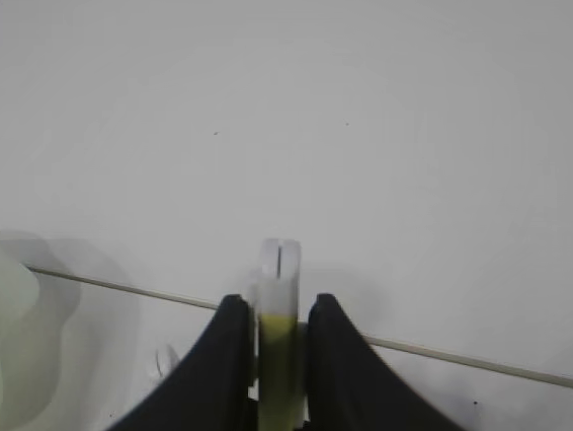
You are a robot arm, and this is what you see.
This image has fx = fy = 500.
From the lens, the spot at pixel (24, 70) is about 0.598m away.
The distance from the camera to the spot at pixel (478, 201) comes out to 0.341m.
In camera coordinates, the spot at pixel (306, 211) has a depth of 0.362m.
Comparing how far the spot at pixel (566, 61) and the spot at pixel (245, 230) are from the camera, the farther is the spot at pixel (566, 61).
